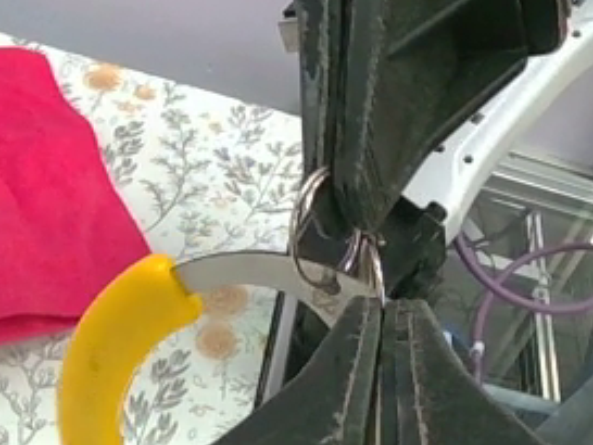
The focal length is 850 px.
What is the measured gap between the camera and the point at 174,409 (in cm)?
53.9

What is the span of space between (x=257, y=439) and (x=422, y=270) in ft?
1.35

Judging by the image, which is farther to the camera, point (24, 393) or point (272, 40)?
point (272, 40)

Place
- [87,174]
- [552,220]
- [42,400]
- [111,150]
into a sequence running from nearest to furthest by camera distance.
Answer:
[42,400] → [87,174] → [111,150] → [552,220]

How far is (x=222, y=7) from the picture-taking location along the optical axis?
0.79m

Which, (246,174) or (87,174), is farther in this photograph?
(246,174)

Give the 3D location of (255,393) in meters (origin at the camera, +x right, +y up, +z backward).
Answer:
(-0.026, -0.112, -0.560)

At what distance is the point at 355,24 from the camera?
0.16 m

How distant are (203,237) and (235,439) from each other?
56.8 centimetres

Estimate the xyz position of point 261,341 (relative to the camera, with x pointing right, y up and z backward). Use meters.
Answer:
(-0.023, -0.083, -0.593)

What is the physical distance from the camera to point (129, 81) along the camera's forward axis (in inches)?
30.24

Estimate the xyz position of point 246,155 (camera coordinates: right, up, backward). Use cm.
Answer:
(-4.1, 5.8, -73.3)

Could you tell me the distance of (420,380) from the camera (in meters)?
0.10

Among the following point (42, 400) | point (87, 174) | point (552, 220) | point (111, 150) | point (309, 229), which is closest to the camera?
point (309, 229)

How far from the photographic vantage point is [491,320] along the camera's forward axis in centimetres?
65.7

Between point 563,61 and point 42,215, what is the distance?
14.19 inches

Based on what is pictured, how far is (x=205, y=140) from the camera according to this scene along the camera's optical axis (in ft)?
2.41

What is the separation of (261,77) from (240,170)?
0.497 ft

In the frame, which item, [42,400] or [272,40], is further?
[272,40]

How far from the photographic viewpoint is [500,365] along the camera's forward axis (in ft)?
2.06

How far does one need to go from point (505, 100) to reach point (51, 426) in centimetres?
33.0

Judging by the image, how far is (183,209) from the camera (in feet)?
2.19

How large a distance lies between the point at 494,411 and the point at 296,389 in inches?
0.92
